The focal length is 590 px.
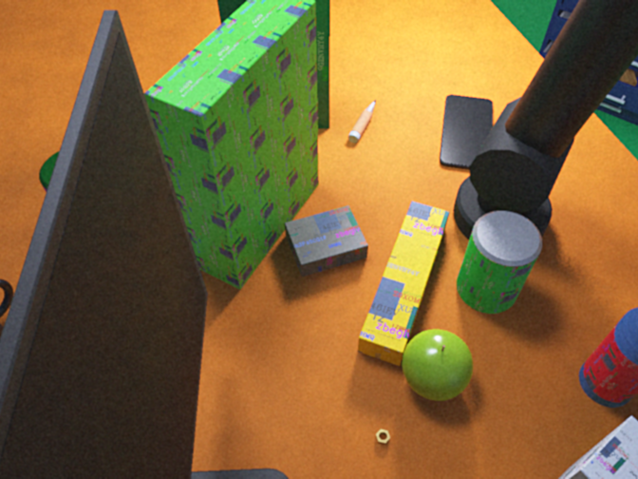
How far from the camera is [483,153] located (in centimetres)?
64.7

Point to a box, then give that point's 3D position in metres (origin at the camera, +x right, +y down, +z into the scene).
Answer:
(403, 284), at (0.098, 0.052, 0.680)

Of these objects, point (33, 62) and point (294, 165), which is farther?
point (33, 62)

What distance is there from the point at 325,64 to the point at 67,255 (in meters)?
0.597

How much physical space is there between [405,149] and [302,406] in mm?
410

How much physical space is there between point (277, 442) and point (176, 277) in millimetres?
246

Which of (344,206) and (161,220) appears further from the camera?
(344,206)

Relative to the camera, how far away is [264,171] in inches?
25.41

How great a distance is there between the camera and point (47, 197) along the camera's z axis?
0.836 feet

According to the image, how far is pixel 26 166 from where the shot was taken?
845 millimetres

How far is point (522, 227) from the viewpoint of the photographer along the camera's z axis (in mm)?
633

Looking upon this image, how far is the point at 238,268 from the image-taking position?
68.8 cm

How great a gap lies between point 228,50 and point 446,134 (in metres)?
0.419

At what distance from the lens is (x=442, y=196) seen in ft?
2.638

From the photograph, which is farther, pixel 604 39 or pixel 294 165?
pixel 294 165

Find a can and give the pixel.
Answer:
(497,261)

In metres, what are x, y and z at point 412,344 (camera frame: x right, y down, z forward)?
(0.098, 0.110, 0.614)

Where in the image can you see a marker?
(362, 124)

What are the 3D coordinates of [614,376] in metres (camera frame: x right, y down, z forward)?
(0.295, 0.137, 0.581)

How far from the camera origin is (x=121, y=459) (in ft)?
1.041
